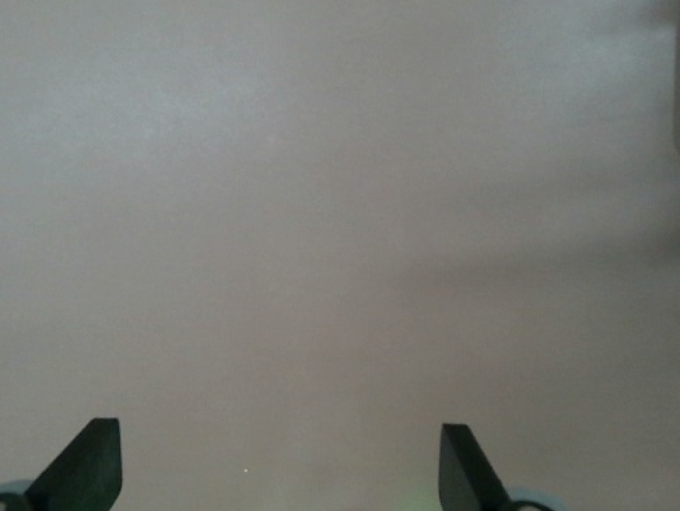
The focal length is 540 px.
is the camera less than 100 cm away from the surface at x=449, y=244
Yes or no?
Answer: yes
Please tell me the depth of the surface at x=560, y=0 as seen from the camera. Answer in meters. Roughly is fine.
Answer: ~0.59 m
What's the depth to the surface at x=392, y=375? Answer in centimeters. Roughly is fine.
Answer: ~69 cm
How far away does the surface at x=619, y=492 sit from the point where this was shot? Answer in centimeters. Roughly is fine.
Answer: ~72 cm
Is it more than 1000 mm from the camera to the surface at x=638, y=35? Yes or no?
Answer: no
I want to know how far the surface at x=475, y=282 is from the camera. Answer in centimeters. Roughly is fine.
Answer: ~66 cm
